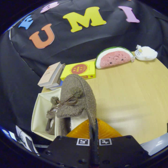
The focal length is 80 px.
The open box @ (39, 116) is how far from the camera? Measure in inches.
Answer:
13.2 in.
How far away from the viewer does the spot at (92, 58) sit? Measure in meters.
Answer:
0.802 m.
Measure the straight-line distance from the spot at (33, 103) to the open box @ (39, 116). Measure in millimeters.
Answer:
739 mm.
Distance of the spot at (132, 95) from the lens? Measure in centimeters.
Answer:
32.5 cm.
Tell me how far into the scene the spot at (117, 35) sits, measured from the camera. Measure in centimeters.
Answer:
55.6 cm.
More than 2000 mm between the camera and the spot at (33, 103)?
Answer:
No.
